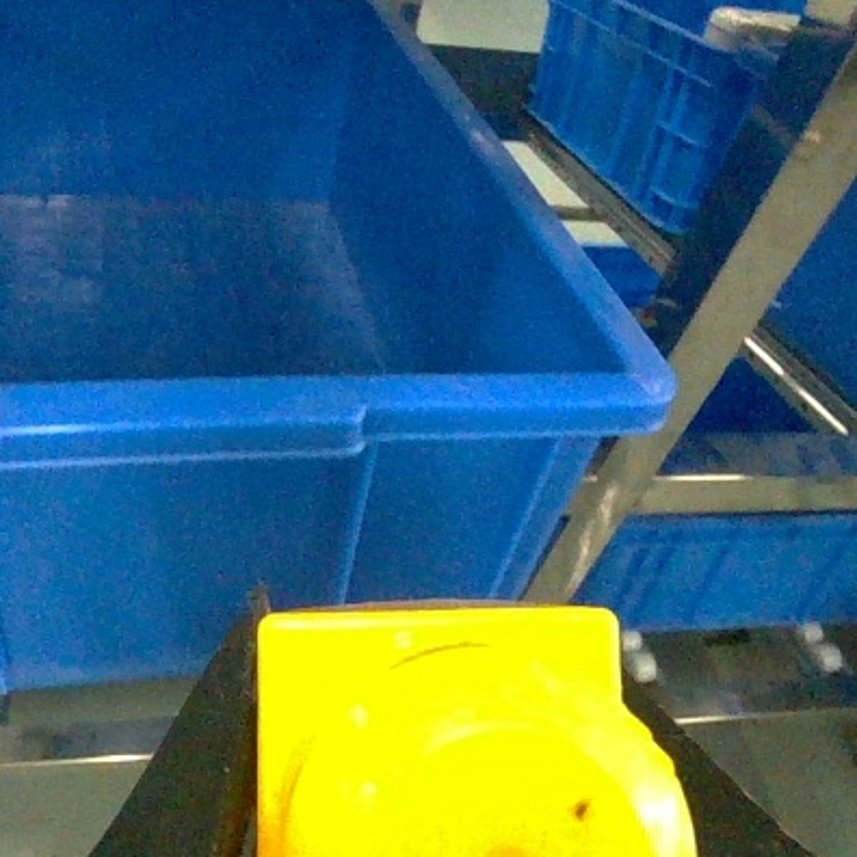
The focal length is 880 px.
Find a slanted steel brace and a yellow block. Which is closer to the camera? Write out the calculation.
Slanted steel brace: pixel (736, 262), depth ≈ 41.5 cm
Yellow block: pixel (455, 801), depth ≈ 6.0 cm
Compare the depths: 6.0 < 41.5
Closer: yellow block
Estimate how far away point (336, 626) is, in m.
0.073
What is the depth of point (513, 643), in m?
0.074
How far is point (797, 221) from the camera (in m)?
0.400
